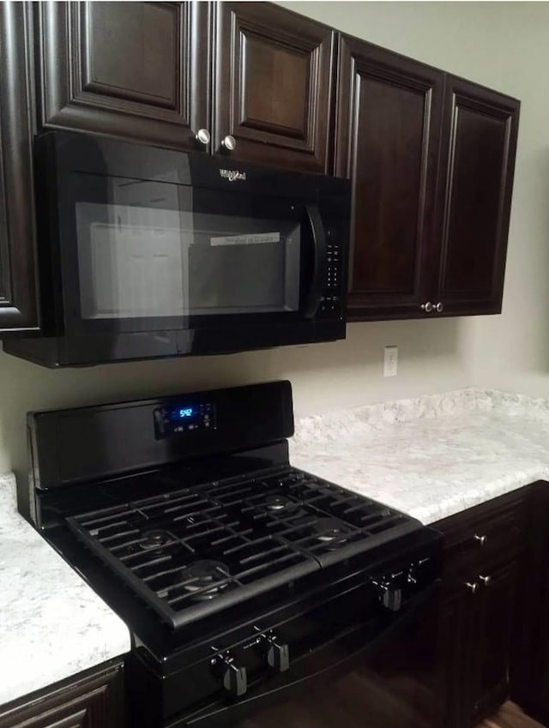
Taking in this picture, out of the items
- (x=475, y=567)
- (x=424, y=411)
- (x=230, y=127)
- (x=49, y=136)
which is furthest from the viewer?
(x=424, y=411)

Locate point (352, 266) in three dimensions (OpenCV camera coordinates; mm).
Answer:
(208, -259, 1514)

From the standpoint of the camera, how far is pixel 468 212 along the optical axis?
5.80 feet

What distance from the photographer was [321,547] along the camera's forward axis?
1150 millimetres

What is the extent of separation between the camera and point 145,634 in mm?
885

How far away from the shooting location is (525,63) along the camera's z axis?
7.16 feet

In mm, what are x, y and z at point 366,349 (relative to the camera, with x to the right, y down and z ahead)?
(326, -52, 2025)

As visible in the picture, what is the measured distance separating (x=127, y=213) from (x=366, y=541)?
79 cm

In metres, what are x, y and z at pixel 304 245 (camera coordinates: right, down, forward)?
(0.07, -0.26, 1.27)

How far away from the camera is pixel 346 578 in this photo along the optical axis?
3.55 feet

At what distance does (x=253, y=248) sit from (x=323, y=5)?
1005mm

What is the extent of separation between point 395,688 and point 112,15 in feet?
4.78

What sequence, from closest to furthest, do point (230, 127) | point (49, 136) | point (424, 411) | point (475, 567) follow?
point (49, 136) < point (230, 127) < point (475, 567) < point (424, 411)

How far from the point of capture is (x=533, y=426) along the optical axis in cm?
216

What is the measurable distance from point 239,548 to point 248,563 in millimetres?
57

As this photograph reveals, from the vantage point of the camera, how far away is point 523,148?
2209 mm

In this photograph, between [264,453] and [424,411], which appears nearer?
[264,453]

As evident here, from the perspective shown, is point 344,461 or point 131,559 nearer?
point 131,559

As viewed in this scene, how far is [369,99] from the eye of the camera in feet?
4.78

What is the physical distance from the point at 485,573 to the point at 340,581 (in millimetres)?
731

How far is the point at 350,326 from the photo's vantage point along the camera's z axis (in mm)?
1970

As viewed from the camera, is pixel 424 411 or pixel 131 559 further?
pixel 424 411

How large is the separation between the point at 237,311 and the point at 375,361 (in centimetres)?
97
